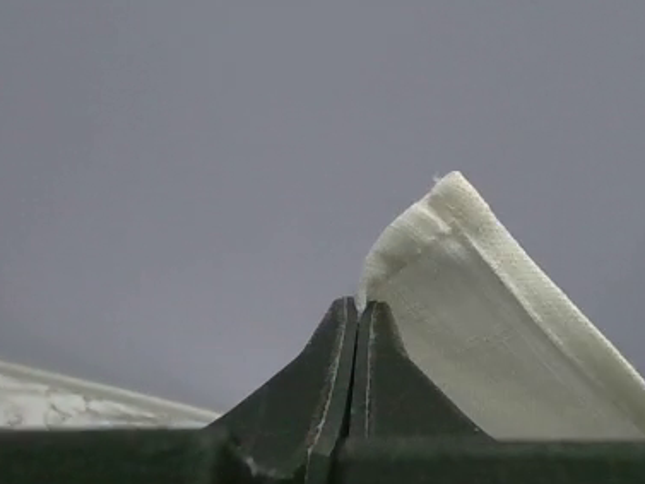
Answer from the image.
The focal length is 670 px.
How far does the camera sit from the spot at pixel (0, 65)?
741 millimetres
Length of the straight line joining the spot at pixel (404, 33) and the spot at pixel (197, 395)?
550 millimetres
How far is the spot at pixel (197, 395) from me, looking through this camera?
936 millimetres
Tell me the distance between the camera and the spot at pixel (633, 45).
757 millimetres
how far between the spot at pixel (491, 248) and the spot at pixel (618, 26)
726 millimetres
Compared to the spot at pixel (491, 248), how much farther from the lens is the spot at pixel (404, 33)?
600 millimetres
